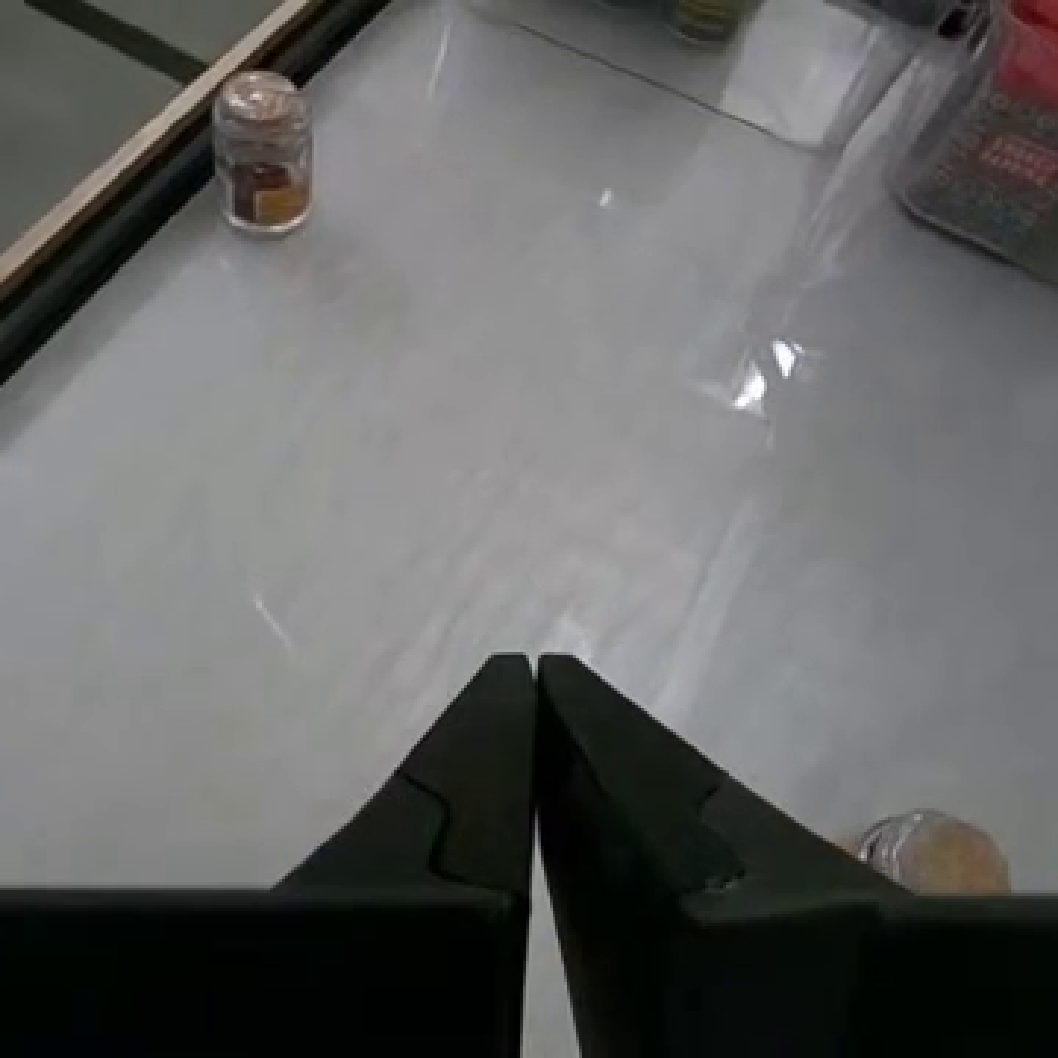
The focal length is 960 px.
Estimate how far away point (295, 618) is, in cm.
34.5
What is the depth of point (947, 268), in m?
0.470
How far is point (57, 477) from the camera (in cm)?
35.6
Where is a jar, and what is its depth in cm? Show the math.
Position in the image: (260, 113)
Opposite edges: (261, 72), (261, 233)
Span in pixels = 233 - 72 = 161 px
True span ≈ 6.5 cm
Depth = focal length · true span / span in pixels = 960 · 6.5 / 161 = 38.8 cm
